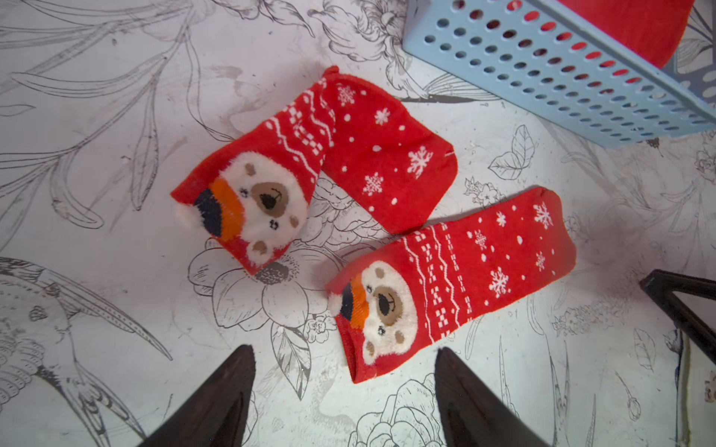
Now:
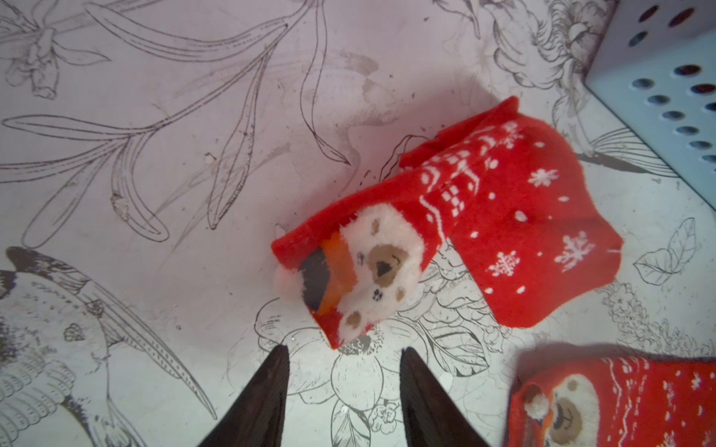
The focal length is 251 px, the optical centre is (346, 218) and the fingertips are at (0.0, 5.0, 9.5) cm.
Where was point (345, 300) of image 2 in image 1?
[246, 229]
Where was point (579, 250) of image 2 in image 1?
[422, 159]
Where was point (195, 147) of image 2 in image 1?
[112, 154]
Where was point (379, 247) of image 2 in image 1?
[259, 184]
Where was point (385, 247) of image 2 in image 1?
[264, 184]
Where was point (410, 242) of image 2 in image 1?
[283, 177]
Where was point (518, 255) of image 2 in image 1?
[380, 175]
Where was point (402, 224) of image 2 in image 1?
[274, 166]
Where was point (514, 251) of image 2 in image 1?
[376, 173]
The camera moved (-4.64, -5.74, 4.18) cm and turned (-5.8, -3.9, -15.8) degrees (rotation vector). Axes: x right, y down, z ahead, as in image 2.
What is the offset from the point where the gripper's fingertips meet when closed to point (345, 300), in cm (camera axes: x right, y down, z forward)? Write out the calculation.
In image 1: (246, 229)
Lens distortion: small
Corrected for the turn = (246, 229) rotated by (5.8, 3.9, 15.8) degrees = (269, 179)
Shift in y = 179 − 300 = -121 px
Pixels from centre = 179 − 218 = -39 px
Depth = (focal length × move down − pixels from centre × move ahead) ÷ shift = (251 × (-5.74) − (-39) × 4.18) ÷ (-121) = (-1440.74 − (-163.02)) ÷ (-121) = -1277.72 ÷ (-121) = 10.6 cm
Right of the camera ≈ 0.0 cm
Down from the camera ≈ 3.2 cm
Offset = (right, down, depth) − fingertips = (0.0, 3.2, 10.6) − (0.0, 5.0, 9.5) = (0.0, -1.8, 1.1) cm
Between the fingers? no
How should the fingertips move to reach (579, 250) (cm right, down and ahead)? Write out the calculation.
In image 1: (422, 159)
Lens distortion: small
Corrected for the turn = (422, 159) rotated by (5.8, 3.9, 15.8) degrees = (461, 157)
Shift in x = 461 − 579 = -118 px
Pixels from centre = 461 − 346 = 115 px
Depth = (focal length × move right − pixels from centre × move ahead) ÷ shift = (251 × (-4.64) − 115 × 4.18) ÷ (-118) = (-1164.64 − 480.7) ÷ (-118) = -1645.34 ÷ (-118) = 13.9 cm
Right of the camera = (x − centre x) × depth ÷ focal length = (579 − 346) × 13.9 ÷ 251 = 12.9 cm
Down from the camera = (y − centre y) × depth ÷ focal length = (250 − 218) × 13.9 ÷ 251 = 1.8 cm
Offset = (right, down, depth) − fingertips = (12.9, 1.8, 13.9) − (0.0, 5.0, 9.5) = (12.9, -3.2, 4.4) cm
Between the fingers? no
